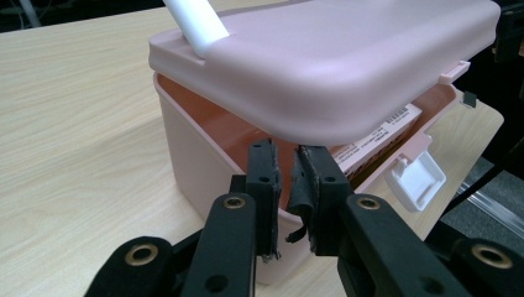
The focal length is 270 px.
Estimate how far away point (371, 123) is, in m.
0.124
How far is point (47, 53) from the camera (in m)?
0.389
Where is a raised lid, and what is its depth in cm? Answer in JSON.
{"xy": [334, 55], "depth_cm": 10.1}
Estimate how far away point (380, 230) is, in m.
0.060
